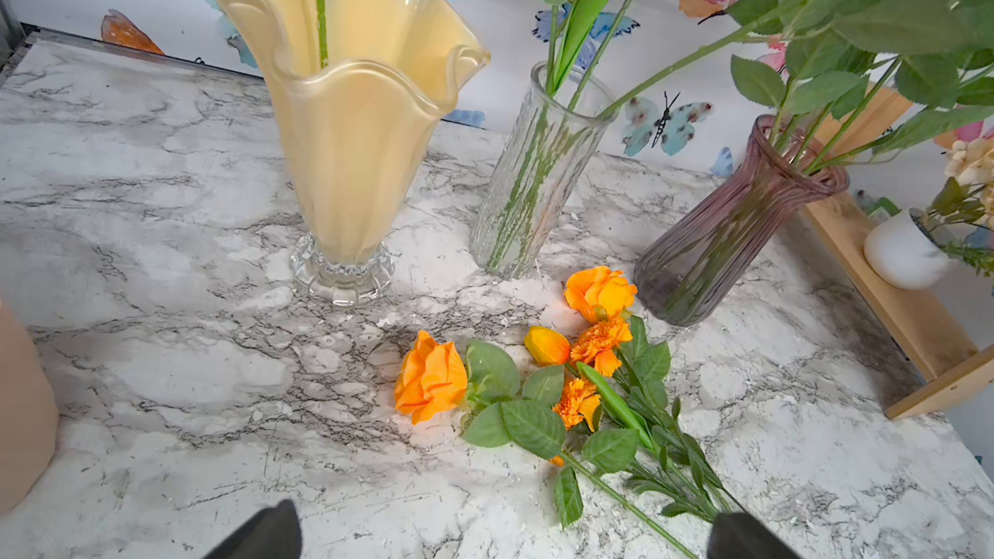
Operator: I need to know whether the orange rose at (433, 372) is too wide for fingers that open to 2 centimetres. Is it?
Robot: Yes
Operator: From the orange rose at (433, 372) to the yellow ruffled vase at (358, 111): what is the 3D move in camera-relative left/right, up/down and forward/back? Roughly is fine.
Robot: 2 centimetres to the left, 15 centimetres up and 10 centimetres back
